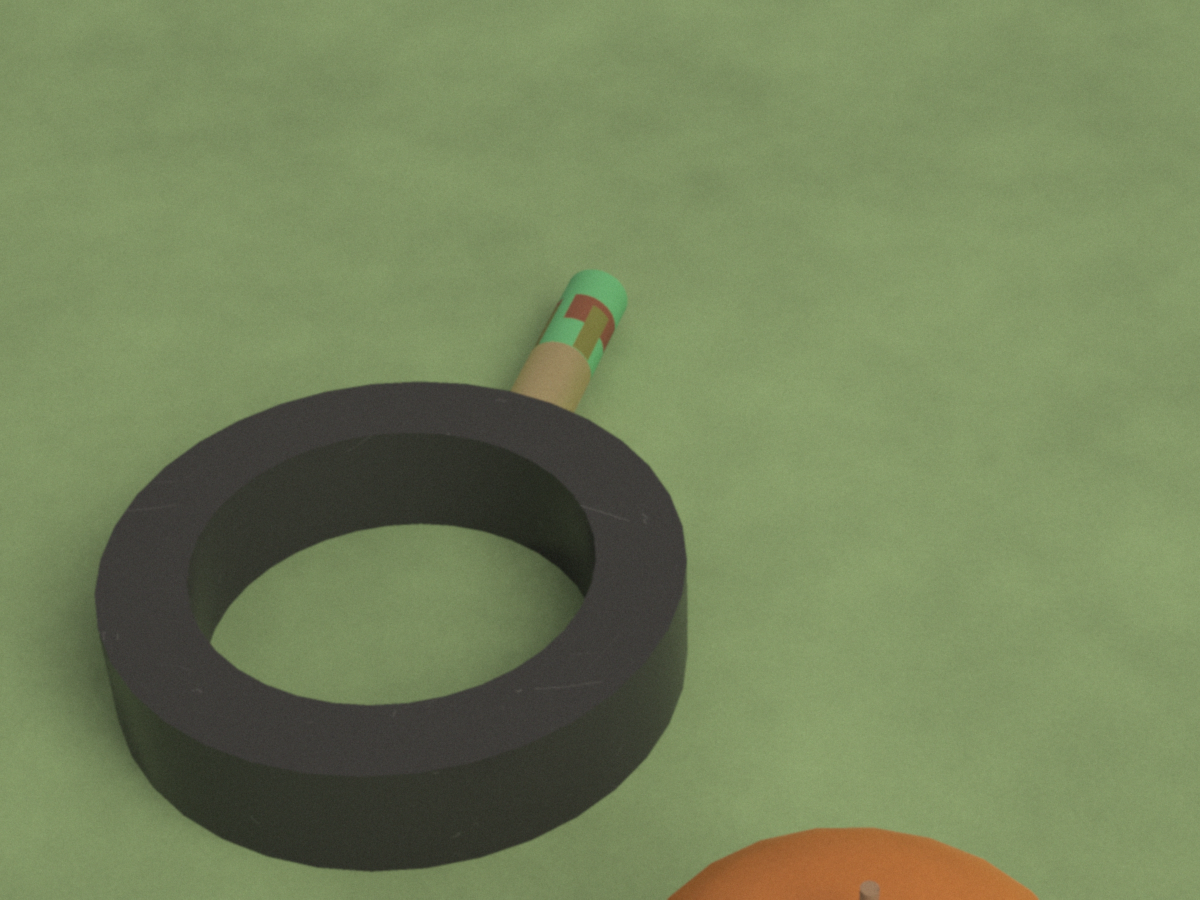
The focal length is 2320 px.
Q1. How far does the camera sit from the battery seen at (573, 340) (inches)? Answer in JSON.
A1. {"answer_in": 19.8}

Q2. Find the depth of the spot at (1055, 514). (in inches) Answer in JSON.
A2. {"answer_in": 18.7}

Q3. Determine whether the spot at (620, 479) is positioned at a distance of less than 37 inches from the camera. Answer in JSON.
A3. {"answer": true}

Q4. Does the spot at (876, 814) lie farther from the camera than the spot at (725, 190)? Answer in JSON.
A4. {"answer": false}

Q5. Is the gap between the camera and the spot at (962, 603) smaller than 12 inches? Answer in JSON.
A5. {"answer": false}

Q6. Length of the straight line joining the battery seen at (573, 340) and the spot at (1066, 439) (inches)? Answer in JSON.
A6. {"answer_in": 4.2}

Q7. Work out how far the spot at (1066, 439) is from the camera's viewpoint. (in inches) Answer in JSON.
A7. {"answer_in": 19.4}

